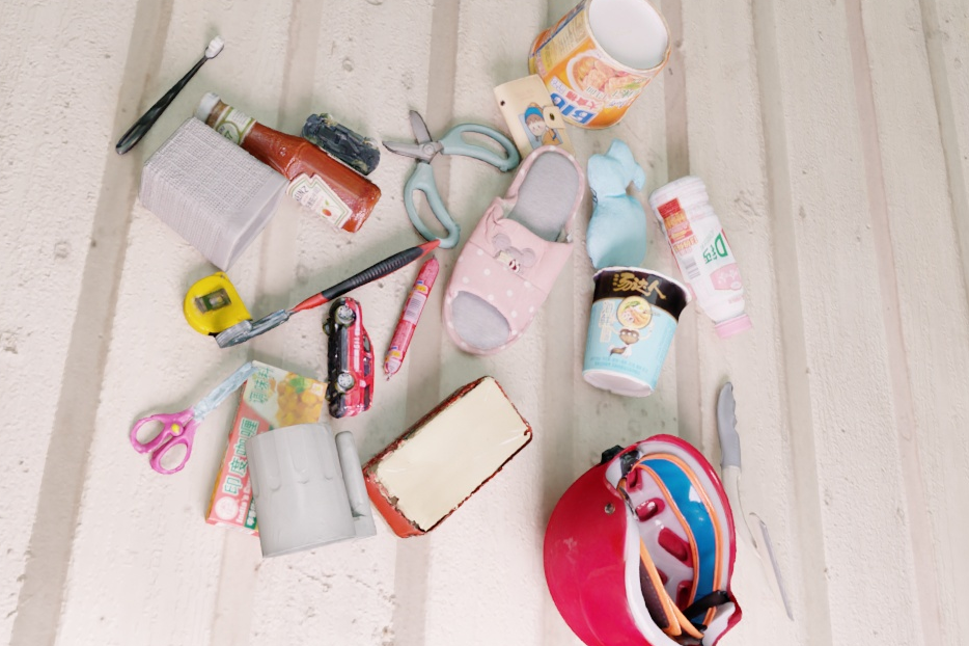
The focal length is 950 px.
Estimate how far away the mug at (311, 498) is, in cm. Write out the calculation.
Edge pixels: (294, 424), (321, 546)
Real size ≈ 11.1 cm
Size in the image = sqrt((321 - 294)^2 + (546 - 424)^2) = 125 px
Distance = focal length * real size / size in the image = 950 * 11.1 / 125 = 84.4 cm
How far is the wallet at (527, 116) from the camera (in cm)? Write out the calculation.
Edge pixels: (536, 74), (568, 152)
Real size ≈ 10.0 cm
Size in the image = sqrt((568 - 536)^2 + (152 - 74)^2) = 84 px
Distance = focal length * real size / size in the image = 950 * 10.0 / 84 = 113.1 cm
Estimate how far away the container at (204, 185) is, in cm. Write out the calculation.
Edge pixels: (158, 148), (260, 232)
Real size ≈ 12.8 cm
Size in the image = sqrt((260 - 158)^2 + (232 - 148)^2) = 132 px
Distance = focal length * real size / size in the image = 950 * 12.8 / 132 = 92.1 cm
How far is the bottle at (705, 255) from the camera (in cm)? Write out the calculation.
Edge pixels: (671, 181), (734, 335)
Real size ≈ 20.0 cm
Size in the image = sqrt((734 - 671)^2 + (335 - 181)^2) = 166 px
Distance = focal length * real size / size in the image = 950 * 20.0 / 166 = 114.5 cm
